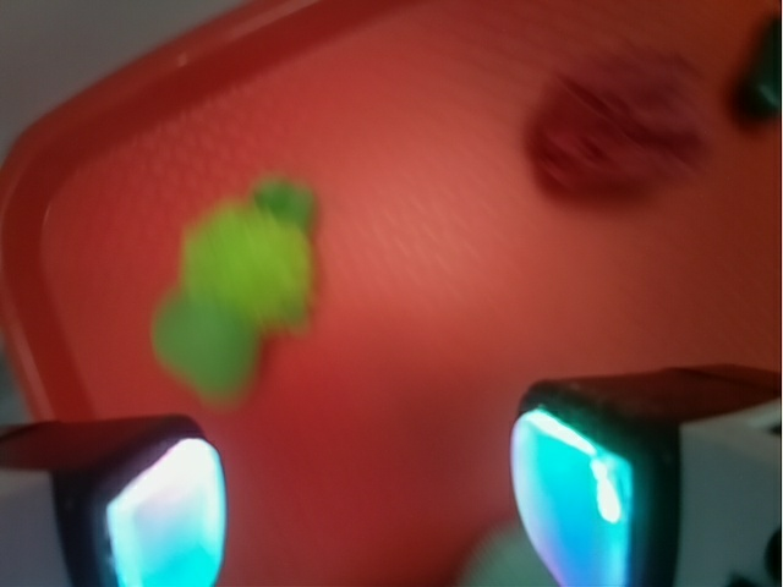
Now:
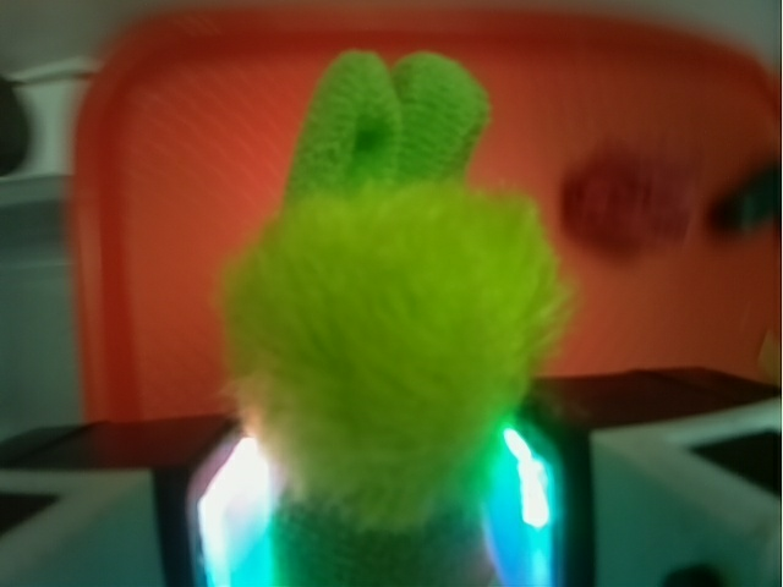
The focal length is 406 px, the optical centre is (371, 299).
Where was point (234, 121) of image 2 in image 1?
[144, 197]
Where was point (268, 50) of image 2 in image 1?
[151, 100]
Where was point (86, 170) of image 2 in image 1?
[17, 308]
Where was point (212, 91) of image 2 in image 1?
[111, 171]
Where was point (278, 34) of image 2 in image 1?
[153, 77]
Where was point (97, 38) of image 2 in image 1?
out of view
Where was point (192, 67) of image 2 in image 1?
[82, 153]
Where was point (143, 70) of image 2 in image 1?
[35, 177]
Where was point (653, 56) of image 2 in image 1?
out of view
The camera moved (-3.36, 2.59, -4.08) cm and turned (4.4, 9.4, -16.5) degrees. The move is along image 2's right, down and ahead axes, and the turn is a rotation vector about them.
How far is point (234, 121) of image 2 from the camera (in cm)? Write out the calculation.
In image 1: (144, 197)
Lens distortion: small
Without the rotation = (144, 197) rotated by (-4.4, -9.4, 16.5) degrees = (94, 145)
Parallax in x = 94 - 234 = -140 px
Pixels from centre = 94 - 371 = -277 px
Depth = (focal length * move right - pixels from centre * move ahead) / parallax = (406 * (-3.36) - (-277) * (-4.08)) / (-140) = (-1364.16 - 1130.16) / (-140) = -2494.32 / (-140) = 17.8 cm
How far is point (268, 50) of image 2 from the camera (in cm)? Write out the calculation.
In image 1: (151, 100)
Lens distortion: too large to triangulate
Depth ~ 17.4 cm
